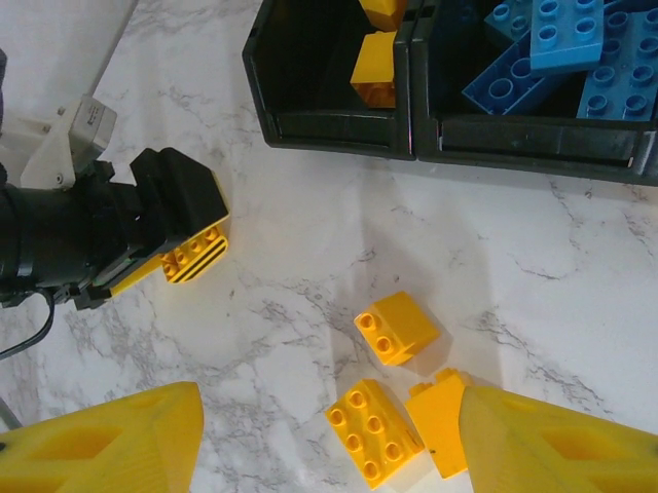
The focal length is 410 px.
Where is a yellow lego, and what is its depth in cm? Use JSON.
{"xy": [368, 425], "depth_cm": 21.7}
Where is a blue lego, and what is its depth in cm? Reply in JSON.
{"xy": [506, 89], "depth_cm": 23.3}
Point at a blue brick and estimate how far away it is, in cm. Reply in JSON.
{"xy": [568, 26], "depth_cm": 20.0}
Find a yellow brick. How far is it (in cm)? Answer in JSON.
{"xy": [433, 406], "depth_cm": 19.6}
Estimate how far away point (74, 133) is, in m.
0.246
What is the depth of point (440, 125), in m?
0.222
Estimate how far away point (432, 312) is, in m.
0.240
